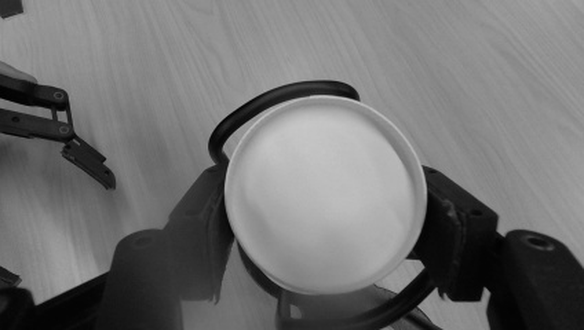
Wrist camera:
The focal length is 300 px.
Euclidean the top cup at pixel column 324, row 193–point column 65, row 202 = 0.250m
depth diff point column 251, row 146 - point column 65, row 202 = -0.157m
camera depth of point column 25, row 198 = 0.241m
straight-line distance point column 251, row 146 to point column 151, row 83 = 0.231m
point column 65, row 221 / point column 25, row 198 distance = 0.041m
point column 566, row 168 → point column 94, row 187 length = 0.384m
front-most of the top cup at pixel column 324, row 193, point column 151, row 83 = the top cup at pixel column 324, row 193
